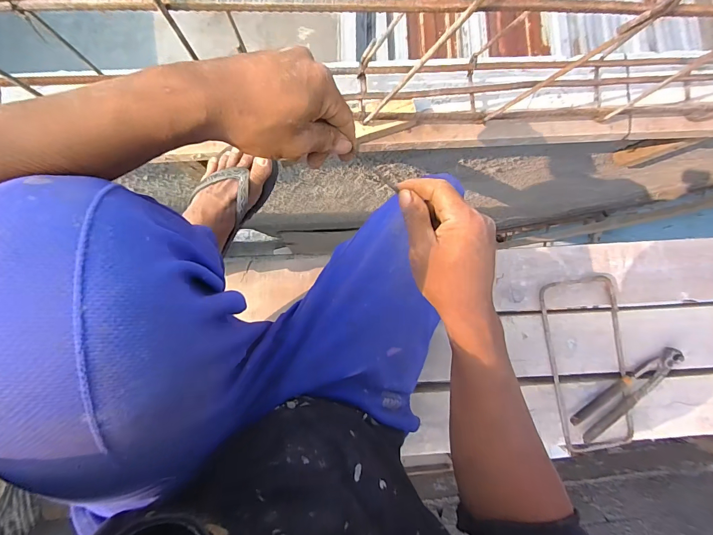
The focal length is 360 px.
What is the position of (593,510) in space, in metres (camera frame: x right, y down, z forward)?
(0.924, 0.948, 1.399)

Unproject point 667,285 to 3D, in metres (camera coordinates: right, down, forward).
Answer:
(0.552, 0.031, 0.638)

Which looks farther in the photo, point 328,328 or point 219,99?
point 328,328

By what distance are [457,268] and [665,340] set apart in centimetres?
58.4

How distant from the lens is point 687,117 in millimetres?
642

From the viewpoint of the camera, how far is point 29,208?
0.153m

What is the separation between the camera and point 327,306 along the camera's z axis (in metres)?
0.465

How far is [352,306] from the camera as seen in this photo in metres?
0.456

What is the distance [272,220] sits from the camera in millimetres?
2044

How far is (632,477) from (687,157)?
1.347 m

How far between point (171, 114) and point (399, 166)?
0.860 metres

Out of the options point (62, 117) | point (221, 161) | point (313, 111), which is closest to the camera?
point (62, 117)

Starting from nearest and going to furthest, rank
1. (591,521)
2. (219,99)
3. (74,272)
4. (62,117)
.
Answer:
(74,272)
(62,117)
(219,99)
(591,521)

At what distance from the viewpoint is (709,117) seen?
2.064 feet

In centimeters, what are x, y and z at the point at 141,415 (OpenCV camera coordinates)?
(-9.8, 6.8, 16.4)

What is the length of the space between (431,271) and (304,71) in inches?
7.25

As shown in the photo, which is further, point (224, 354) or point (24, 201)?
point (224, 354)

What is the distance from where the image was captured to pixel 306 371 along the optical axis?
422mm

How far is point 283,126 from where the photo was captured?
25.2 cm

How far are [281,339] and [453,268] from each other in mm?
225

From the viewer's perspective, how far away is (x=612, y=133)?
0.657 m

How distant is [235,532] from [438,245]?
0.847 ft

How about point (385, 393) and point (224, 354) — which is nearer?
point (224, 354)
